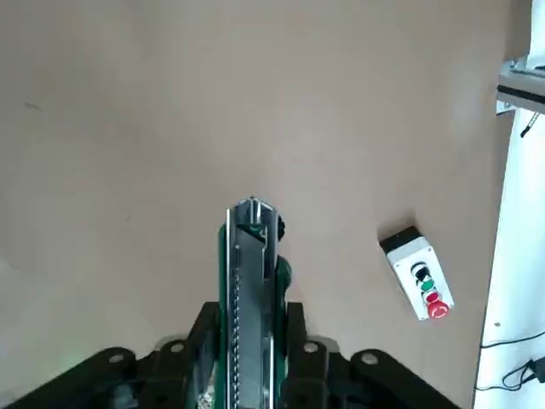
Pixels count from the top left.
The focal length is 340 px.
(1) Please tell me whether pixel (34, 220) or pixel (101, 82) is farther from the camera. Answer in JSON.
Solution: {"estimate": "pixel (34, 220)"}
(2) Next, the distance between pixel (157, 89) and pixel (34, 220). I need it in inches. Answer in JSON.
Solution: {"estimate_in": 11.4}
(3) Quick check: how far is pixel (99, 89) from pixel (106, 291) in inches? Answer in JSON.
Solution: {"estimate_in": 13.9}
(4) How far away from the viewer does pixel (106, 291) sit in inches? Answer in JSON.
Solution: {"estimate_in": 23.5}
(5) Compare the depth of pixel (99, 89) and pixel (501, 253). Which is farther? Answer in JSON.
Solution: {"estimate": "pixel (501, 253)"}
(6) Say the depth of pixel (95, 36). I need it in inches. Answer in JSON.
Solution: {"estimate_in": 16.3}
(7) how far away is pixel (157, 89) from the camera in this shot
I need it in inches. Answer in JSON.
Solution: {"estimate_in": 17.7}
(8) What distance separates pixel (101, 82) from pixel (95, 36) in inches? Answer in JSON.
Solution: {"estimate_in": 2.1}
